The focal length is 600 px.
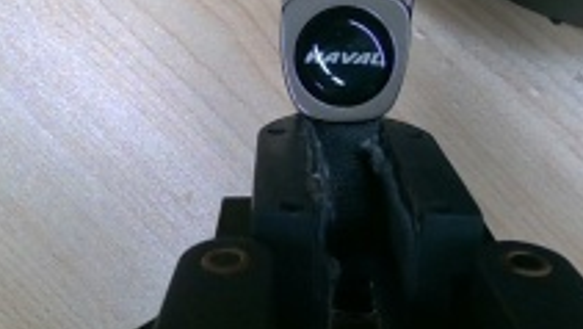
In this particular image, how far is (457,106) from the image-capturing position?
15.1 cm

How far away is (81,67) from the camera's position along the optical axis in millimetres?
157

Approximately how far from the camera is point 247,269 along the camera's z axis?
0.072 m

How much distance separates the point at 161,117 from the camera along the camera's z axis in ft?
0.515

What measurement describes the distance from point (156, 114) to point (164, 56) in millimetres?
15

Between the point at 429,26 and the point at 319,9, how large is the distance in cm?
7.5

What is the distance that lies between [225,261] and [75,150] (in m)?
0.099

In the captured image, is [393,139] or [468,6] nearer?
[393,139]

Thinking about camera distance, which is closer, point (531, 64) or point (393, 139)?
point (393, 139)

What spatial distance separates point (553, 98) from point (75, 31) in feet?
0.405

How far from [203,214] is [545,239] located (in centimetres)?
8.8

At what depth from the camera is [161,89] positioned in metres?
0.156

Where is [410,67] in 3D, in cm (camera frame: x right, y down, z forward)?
(3.0, -2.4, 15.1)

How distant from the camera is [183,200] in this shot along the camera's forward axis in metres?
0.158

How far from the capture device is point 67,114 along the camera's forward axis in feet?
0.521

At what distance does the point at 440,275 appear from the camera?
0.256 feet

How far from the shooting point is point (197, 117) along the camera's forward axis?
0.156 meters

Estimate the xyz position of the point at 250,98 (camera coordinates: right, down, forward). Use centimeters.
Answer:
(-1.1, -1.7, 15.5)

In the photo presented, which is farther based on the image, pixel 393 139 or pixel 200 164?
pixel 200 164

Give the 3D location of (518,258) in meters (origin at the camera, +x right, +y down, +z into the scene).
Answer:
(0.028, 0.012, 0.076)

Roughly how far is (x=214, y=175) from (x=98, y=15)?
52mm
